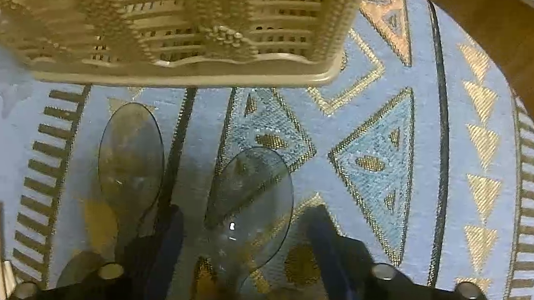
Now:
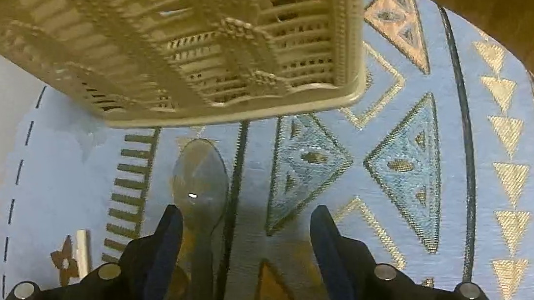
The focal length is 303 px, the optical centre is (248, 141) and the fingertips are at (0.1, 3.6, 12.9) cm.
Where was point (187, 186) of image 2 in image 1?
[115, 160]
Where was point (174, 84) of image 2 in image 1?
[115, 30]
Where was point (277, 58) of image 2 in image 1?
[251, 13]
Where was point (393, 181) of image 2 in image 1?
[360, 180]
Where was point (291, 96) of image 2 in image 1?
[254, 64]
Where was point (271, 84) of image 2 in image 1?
[234, 45]
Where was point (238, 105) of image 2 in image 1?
[187, 67]
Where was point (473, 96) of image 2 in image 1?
[454, 100]
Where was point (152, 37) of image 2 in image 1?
out of view
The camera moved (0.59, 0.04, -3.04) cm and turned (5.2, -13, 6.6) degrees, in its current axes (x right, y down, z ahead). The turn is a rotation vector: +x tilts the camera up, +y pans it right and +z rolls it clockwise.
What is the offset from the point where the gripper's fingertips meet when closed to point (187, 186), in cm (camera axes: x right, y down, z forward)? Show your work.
Same point in image 1: (115, 160)
Lens distortion: small
Corrected for the turn = (115, 160) rotated by (-5.2, 13, -6.6) degrees = (194, 196)
Shift in y = 196 − 186 = 10 px
Pixels from centre = 196 − 141 = 55 px
Depth = (focal length × move down − pixels from centre × move ahead) ÷ shift = (303 × 0.04 − 55 × (-3.04)) ÷ 10 = (12.12 − (-167.2)) ÷ 10 = 179.32 ÷ 10 = 17.9 cm
Right of the camera = (x − centre x) × depth ÷ focal length = (187 − 248) × 17.9 ÷ 303 = -3.6 cm
Down from the camera = (y − centre y) × depth ÷ focal length = (186 − 141) × 17.9 ÷ 303 = 2.7 cm
From the fingertips = (right, down, depth) − fingertips = (-3.6, 2.7, 17.9) − (0.1, 3.6, 12.9) = (-3.7, -0.9, 5.0) cm
Between the fingers? no
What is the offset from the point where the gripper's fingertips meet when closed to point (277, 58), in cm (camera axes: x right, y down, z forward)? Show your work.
Same point in image 1: (251, 13)
Lens distortion: small
Corrected for the turn = (251, 13) rotated by (-5.2, 13, -6.6) degrees = (306, 38)
Shift in x = 306 − 277 = 29 px
Pixels from centre = 306 − 248 = 58 px
Depth = (focal length × move right − pixels from centre × move ahead) ÷ shift = (303 × 0.59 − 58 × (-3.04)) ÷ 29 = (178.77 − (-176.32)) ÷ 29 = 355.09 ÷ 29 = 12.2 cm
Right of the camera ≈ 1.2 cm
Down from the camera ≈ -3.5 cm
From the fingertips = (right, down, depth) − fingertips = (1.2, -3.5, 12.2) − (0.1, 3.6, 12.9) = (1.1, -7.1, -0.7) cm
Between the fingers? no
